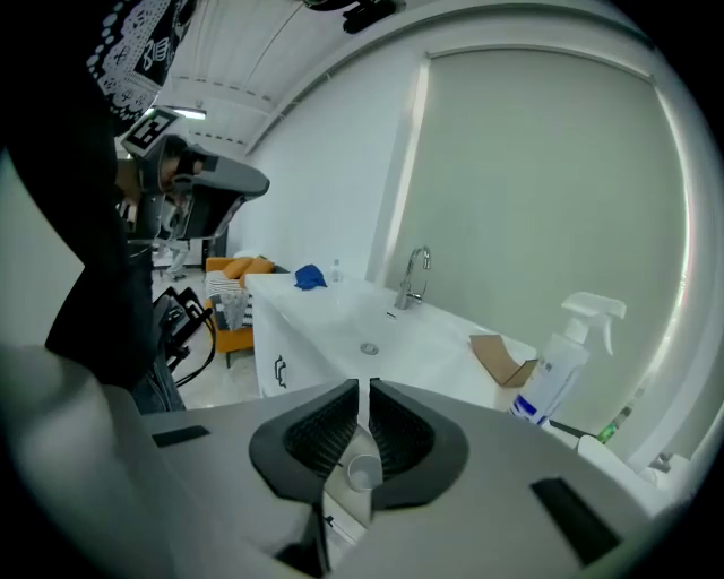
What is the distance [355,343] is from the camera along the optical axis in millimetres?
391

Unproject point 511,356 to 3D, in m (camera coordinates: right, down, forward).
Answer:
(0.460, 0.184, 0.403)

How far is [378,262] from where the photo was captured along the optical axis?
910mm

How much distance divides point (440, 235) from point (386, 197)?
333 mm

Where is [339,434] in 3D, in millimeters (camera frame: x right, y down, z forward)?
(-12, 77, 79)

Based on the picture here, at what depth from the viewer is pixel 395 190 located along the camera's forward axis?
81.0 cm

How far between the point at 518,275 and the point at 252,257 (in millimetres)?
2498

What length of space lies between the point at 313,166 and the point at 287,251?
75.9 cm

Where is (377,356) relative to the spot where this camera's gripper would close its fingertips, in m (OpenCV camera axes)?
(0.040, 0.079, 0.253)

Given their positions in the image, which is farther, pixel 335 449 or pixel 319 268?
pixel 319 268

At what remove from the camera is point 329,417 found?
7.2 centimetres

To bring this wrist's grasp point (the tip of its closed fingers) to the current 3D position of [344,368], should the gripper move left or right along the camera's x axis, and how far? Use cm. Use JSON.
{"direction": "left", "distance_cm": 2.6}

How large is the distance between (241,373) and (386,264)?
4.142 ft

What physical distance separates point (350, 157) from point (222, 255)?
3.395 meters

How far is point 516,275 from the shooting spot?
1.826 feet

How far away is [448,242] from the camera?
734 millimetres

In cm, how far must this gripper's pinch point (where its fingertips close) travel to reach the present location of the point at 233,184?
22.2

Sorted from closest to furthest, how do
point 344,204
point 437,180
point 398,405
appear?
point 398,405 → point 437,180 → point 344,204

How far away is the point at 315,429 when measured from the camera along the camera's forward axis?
0.208ft

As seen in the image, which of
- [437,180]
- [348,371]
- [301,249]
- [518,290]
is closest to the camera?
[348,371]

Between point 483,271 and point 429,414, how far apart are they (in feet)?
2.583

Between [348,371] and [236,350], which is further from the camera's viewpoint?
[236,350]

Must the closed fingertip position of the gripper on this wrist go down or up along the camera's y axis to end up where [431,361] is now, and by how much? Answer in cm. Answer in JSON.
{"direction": "down", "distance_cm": 10.5}

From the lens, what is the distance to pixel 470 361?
16.04 inches

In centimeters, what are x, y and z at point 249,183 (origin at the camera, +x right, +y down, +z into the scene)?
(-12.7, -12.7, 14.8)

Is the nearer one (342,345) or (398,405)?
(398,405)

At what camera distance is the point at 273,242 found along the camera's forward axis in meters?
1.667
